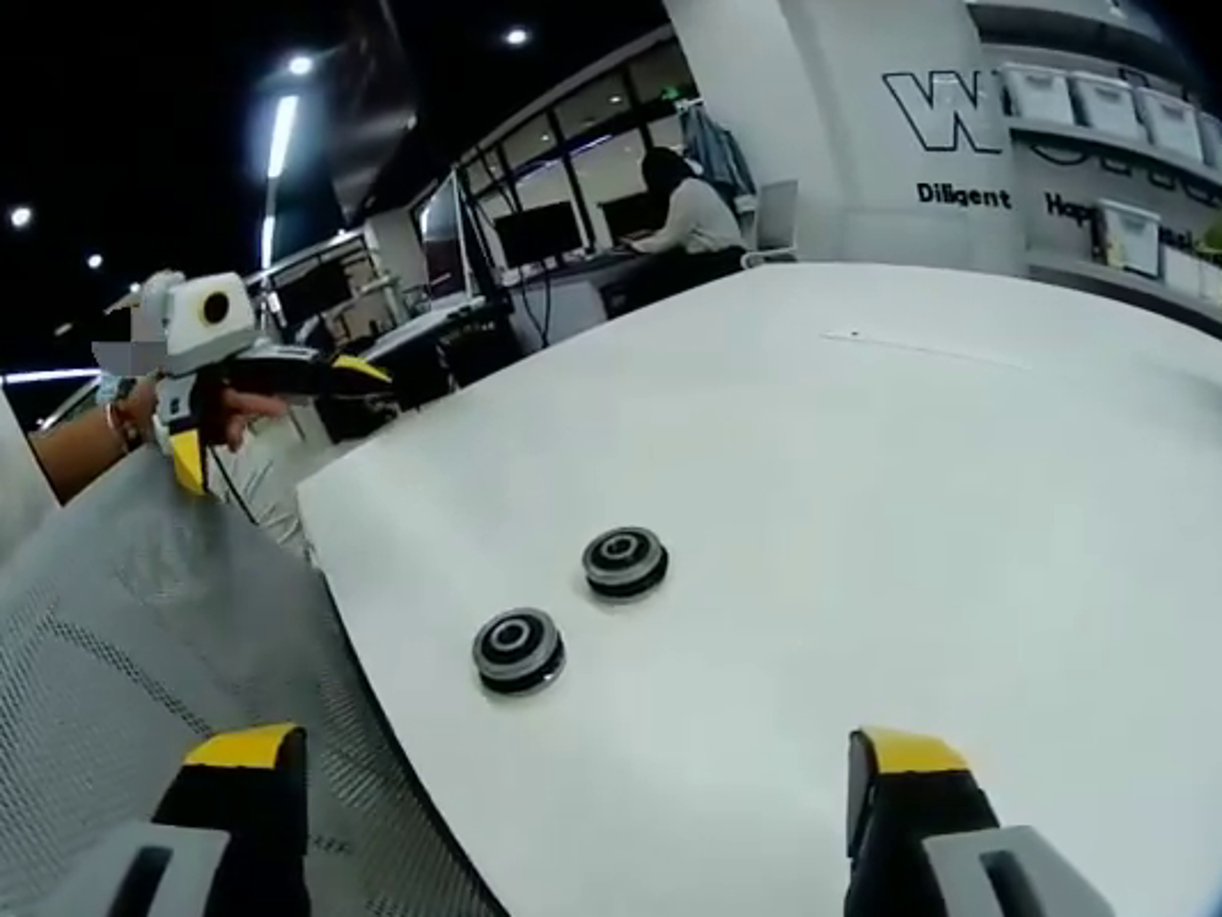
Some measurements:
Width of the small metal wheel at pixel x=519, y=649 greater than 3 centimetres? yes
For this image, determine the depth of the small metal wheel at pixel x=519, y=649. 21.3 centimetres
